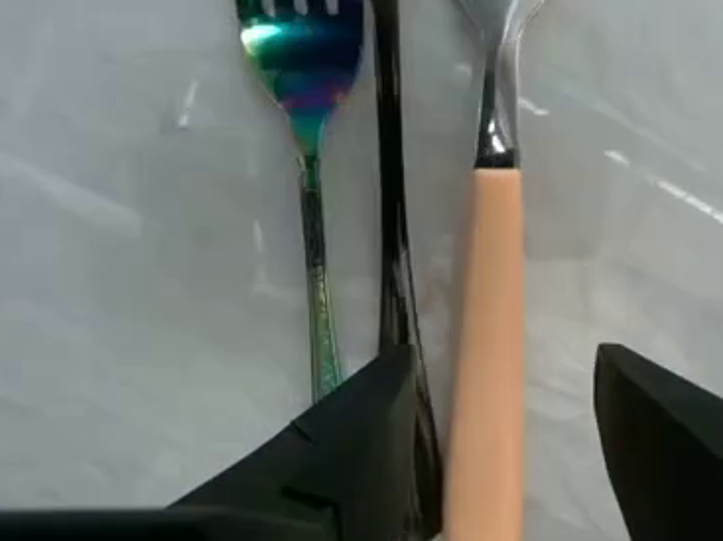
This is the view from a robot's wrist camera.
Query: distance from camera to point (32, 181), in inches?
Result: I'd estimate 5.5 in.
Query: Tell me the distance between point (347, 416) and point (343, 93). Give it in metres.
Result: About 0.075 m.
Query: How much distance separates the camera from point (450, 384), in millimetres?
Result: The depth is 153 mm.
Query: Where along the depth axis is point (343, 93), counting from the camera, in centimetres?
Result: About 13.2 cm from the camera.
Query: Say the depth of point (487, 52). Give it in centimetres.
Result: Estimated at 13.1 cm.
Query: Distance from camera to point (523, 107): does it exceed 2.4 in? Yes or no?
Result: yes
